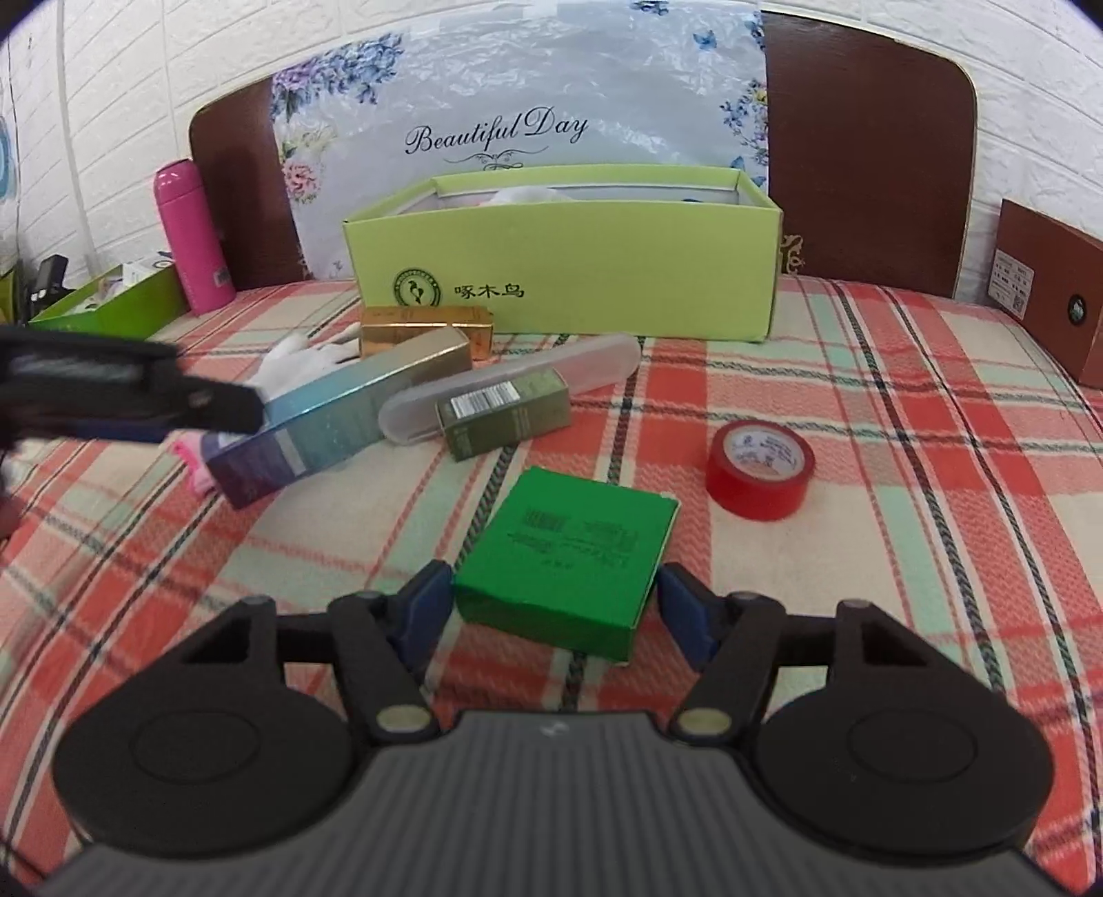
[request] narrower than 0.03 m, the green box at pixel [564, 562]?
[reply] nope
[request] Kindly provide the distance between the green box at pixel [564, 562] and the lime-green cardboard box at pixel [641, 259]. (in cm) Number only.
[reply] 20.9
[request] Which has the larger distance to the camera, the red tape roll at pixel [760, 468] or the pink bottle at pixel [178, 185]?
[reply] pink bottle
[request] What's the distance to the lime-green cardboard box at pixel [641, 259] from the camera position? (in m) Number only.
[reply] 0.284
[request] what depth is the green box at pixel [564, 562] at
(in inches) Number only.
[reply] 5.4
